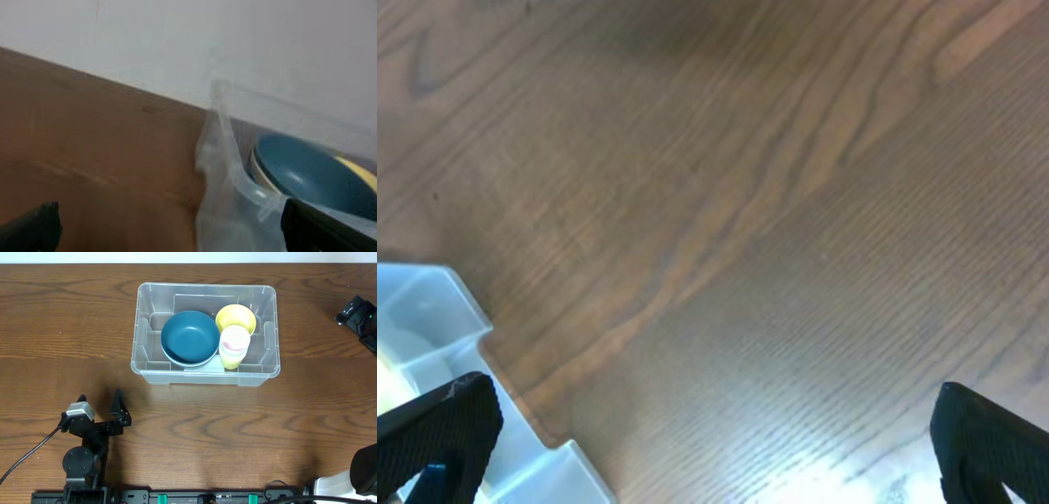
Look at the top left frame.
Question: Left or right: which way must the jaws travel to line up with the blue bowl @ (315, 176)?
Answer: Right

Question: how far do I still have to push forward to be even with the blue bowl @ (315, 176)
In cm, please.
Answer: About 22.5 cm

